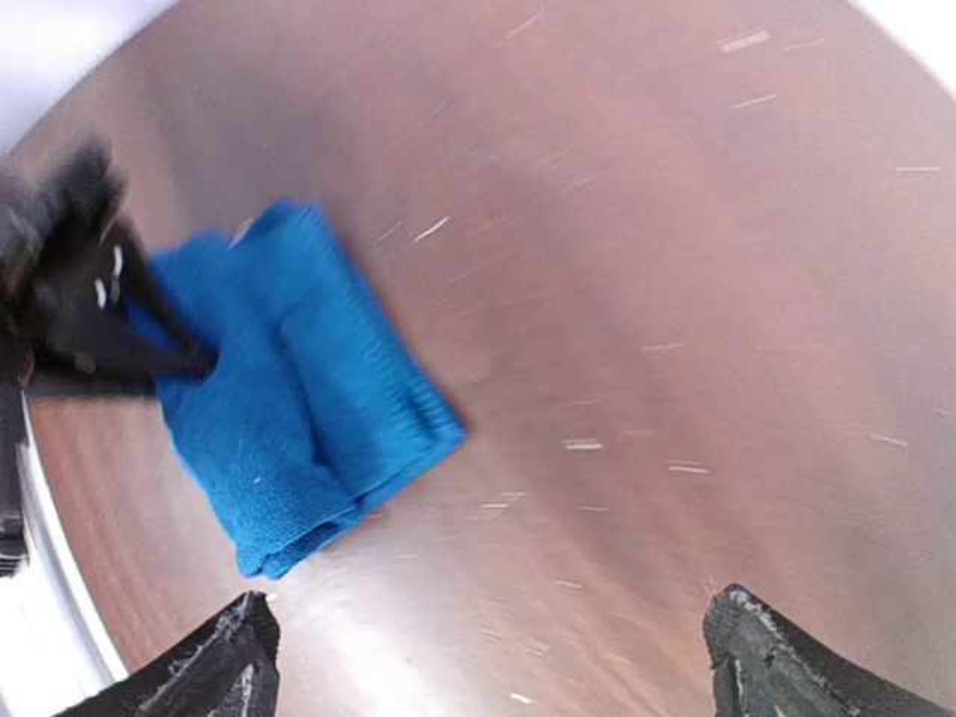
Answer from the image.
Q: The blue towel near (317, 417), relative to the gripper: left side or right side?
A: left
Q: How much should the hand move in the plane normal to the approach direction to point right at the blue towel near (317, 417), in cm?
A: left 7.7, down 2.5
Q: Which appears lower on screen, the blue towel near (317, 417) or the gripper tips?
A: the gripper tips
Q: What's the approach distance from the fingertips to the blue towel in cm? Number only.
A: 12.4
